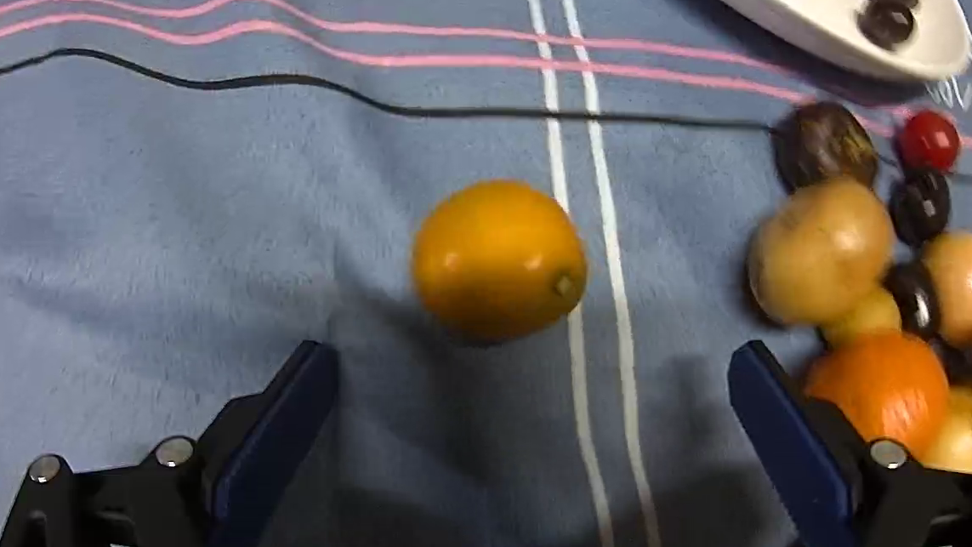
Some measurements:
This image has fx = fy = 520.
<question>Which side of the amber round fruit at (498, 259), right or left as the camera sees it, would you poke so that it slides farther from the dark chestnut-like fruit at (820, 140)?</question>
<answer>right</answer>
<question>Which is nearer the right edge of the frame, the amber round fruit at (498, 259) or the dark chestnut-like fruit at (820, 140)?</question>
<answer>the dark chestnut-like fruit</answer>
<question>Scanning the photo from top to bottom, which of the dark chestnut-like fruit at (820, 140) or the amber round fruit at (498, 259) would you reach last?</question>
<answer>the amber round fruit</answer>
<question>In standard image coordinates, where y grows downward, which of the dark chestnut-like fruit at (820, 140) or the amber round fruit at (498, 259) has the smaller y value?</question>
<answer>the dark chestnut-like fruit</answer>
